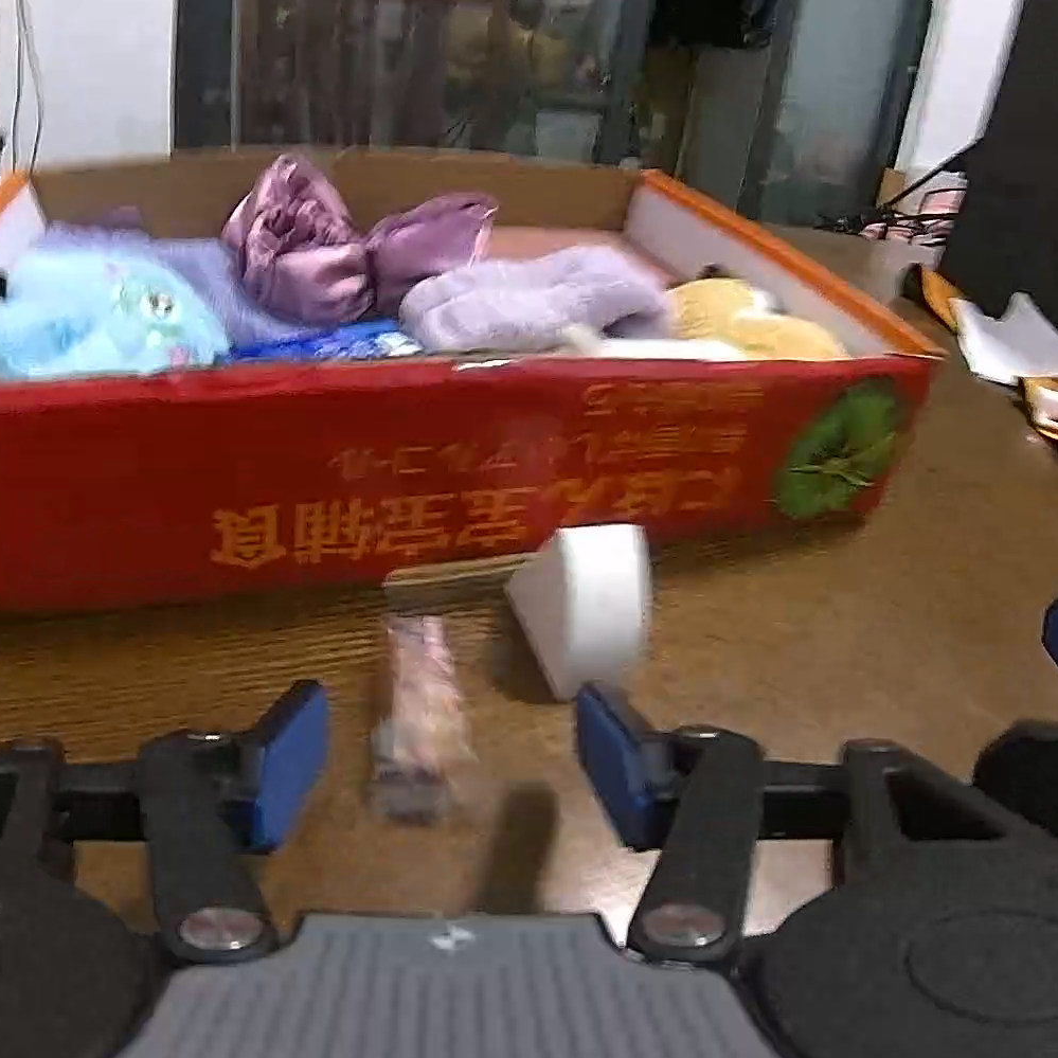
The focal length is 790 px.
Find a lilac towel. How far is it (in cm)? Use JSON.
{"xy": [497, 305], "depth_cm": 28.8}
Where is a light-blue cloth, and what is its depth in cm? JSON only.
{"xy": [73, 310], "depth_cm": 23.5}
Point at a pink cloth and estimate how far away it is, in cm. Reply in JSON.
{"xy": [308, 267], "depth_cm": 30.0}
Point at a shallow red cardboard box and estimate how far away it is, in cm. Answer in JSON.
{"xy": [237, 478], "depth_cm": 18.1}
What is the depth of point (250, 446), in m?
0.18
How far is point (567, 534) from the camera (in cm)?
18.8
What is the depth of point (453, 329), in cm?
28.3
